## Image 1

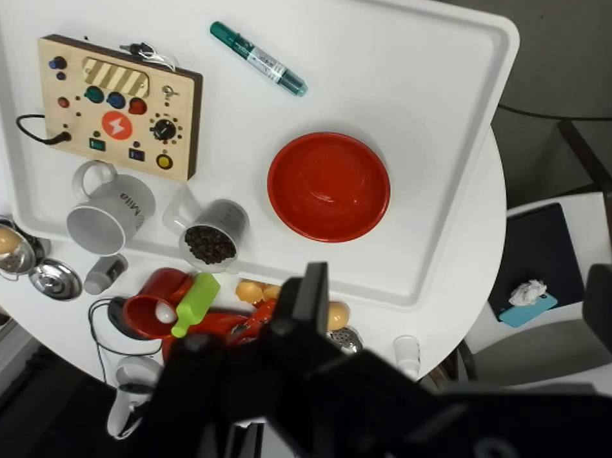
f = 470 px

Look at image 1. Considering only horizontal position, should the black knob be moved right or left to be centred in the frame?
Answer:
Right
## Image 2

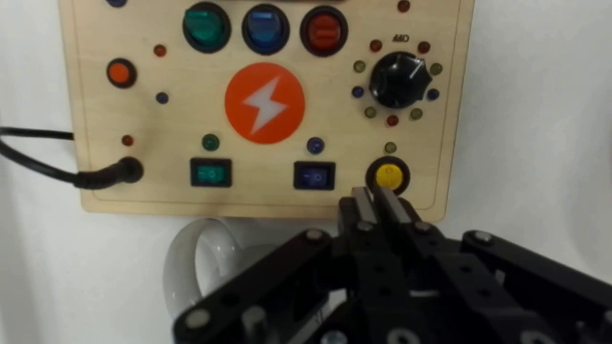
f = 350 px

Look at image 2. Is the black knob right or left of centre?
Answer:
Right
